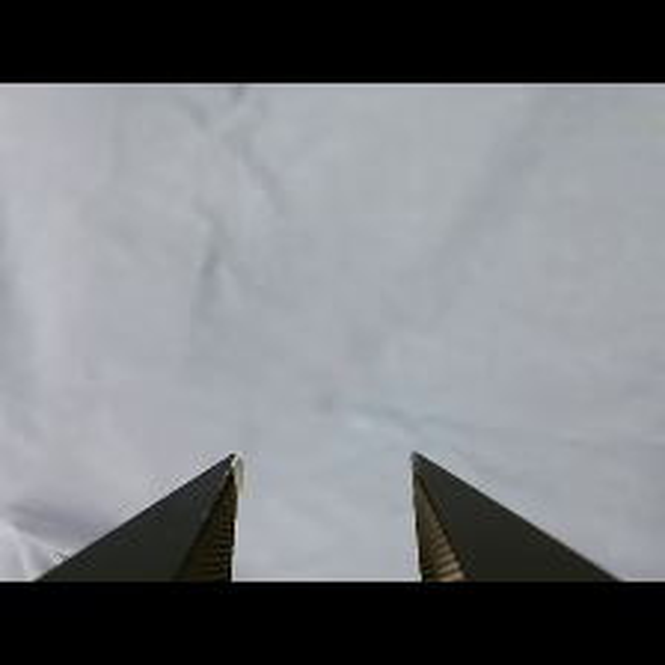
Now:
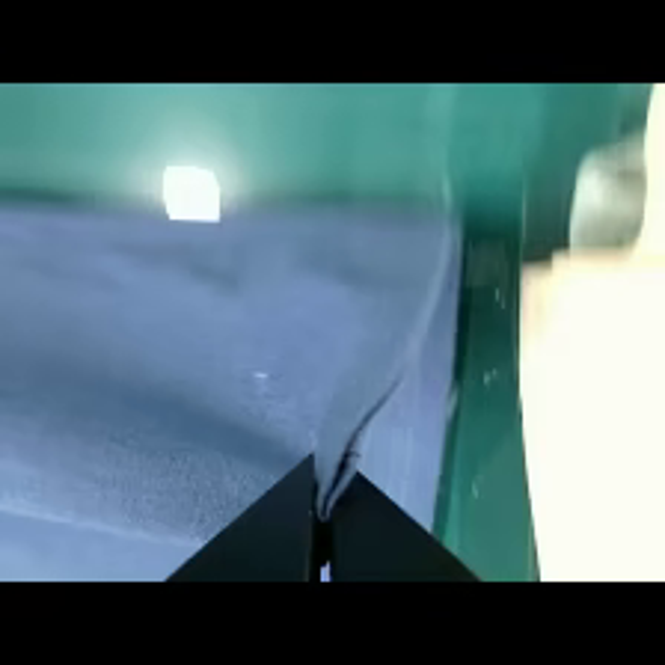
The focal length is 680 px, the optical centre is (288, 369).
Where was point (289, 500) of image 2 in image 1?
on the gripper
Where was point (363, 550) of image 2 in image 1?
on the gripper
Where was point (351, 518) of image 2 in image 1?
on the gripper
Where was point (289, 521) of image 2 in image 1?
on the gripper
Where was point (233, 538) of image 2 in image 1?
on the gripper
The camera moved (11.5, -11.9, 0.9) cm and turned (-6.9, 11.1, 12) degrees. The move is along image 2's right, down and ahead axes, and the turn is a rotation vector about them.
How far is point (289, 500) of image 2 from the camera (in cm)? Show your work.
Match in image 1: it moves with the camera, so can't triangulate
Depth ≈ 13.7 cm
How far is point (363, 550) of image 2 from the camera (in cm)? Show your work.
Match in image 1: it moves with the camera, so can't triangulate
Depth ≈ 11.5 cm
